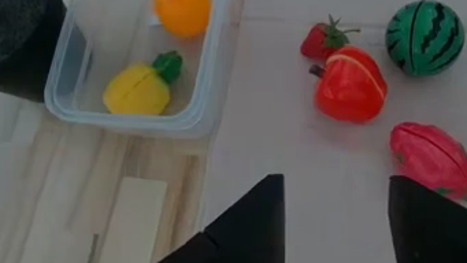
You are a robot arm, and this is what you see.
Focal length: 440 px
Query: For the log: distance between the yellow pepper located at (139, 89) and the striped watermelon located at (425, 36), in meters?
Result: 0.234 meters.
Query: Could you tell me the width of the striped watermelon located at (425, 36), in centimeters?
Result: 6.0 centimeters.
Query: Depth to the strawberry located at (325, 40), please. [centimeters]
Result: 38.4 centimeters.
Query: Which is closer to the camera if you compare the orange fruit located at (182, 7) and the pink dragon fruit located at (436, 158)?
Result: The pink dragon fruit.
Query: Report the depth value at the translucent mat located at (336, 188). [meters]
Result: 0.368 meters.
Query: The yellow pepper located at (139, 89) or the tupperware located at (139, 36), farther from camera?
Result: The tupperware.
